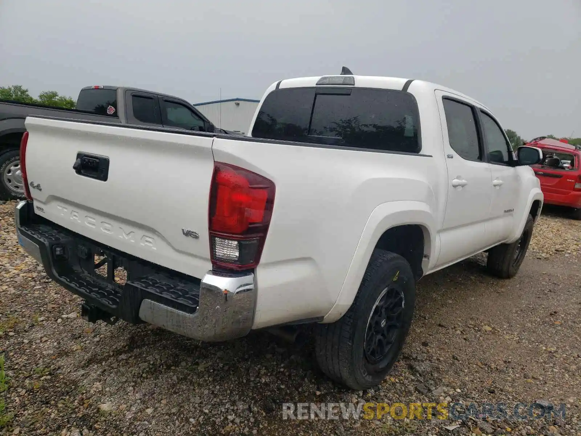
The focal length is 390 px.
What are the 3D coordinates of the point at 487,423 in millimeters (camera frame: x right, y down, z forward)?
(1125, 1171, 2240)

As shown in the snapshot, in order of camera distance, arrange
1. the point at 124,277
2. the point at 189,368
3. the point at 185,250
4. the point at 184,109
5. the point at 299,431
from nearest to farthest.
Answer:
the point at 185,250
the point at 299,431
the point at 189,368
the point at 124,277
the point at 184,109

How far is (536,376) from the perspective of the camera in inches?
108

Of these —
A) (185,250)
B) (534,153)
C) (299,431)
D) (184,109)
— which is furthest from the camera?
(184,109)

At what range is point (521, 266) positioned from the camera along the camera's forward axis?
5410 mm

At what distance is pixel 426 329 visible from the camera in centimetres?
332

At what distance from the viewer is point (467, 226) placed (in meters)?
3.24

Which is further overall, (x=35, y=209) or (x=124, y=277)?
(x=124, y=277)

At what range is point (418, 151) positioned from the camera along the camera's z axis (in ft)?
9.02

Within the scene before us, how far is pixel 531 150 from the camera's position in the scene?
3.84 metres

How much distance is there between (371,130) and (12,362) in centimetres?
283

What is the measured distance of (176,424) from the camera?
203cm

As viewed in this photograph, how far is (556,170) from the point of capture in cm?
894

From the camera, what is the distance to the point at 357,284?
6.51 feet

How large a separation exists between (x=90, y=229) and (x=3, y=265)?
8.22 ft

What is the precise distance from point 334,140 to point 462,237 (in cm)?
131

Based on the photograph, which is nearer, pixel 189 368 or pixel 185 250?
pixel 185 250

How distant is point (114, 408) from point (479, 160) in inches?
127

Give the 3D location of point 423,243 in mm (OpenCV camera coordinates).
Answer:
(914, 179, 2705)

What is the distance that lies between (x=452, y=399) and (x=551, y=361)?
112 cm

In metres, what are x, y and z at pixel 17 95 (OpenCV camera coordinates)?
(-17.48, -7.85, 25.17)

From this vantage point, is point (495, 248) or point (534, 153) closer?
point (534, 153)

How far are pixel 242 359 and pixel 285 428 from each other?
24.8 inches
